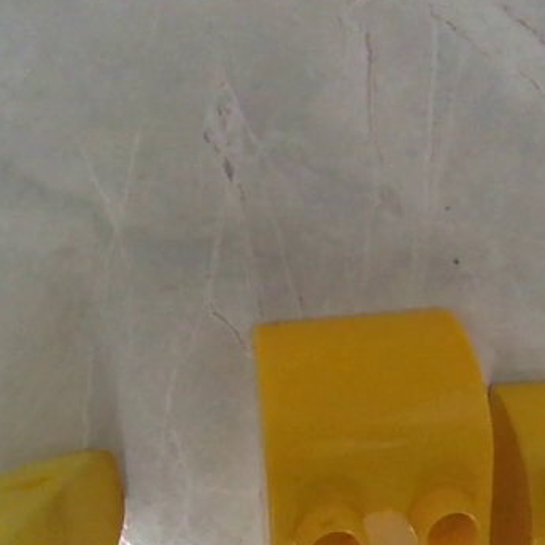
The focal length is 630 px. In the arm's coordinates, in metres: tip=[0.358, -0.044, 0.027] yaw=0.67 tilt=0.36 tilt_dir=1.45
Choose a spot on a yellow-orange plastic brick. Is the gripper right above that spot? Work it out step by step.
Yellow-orange plastic brick: at (377, 431)
Going straight down, the gripper lands at: (350, 482)
Gap right in the picture: about 0.002 m
Gap up in the picture: about 0.012 m
Picture right, in the arm's axes = (cos(yaw), sin(yaw)) = (cos(0.67), sin(0.67)) = (0.784, 0.621)
Picture up, in the arm's axes = (-sin(yaw), cos(yaw)) = (-0.621, 0.784)
Move = gap right * picture right + gap up * picture up = 0.002 * (0.784, 0.621) + 0.012 * (-0.621, 0.784) = (-0.006, 0.011) m
Target = tip + move = (0.358, -0.044) + (-0.006, 0.011) = (0.352, -0.033) m
Length of the move = sqrt((-0.006)^2 + 0.011^2) = 0.013 m
Lined up (within 0.02 m)? 0.013 < 0.02, so yes
